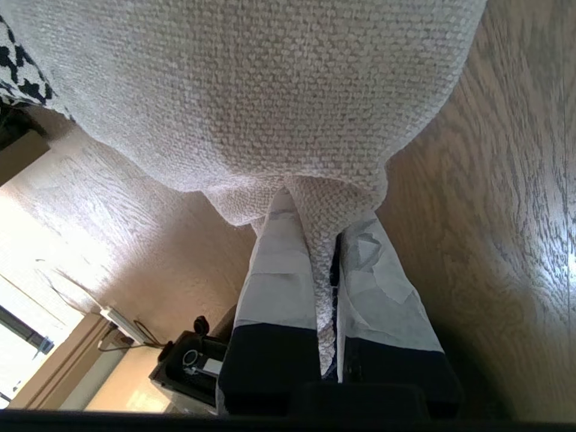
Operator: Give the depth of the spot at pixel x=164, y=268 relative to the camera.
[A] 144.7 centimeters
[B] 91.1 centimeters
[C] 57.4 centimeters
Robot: [B]
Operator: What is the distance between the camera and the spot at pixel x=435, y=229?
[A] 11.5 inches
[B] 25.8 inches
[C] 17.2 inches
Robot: [C]
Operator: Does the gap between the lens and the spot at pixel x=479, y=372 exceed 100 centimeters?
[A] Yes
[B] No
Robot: [B]
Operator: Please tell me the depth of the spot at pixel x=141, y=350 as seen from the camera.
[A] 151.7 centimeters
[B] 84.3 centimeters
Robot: [A]
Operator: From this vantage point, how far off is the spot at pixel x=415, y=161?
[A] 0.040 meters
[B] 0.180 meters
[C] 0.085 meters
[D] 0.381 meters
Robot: [D]
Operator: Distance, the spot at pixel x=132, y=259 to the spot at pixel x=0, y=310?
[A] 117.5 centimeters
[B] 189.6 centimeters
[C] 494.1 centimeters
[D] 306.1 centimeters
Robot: [D]
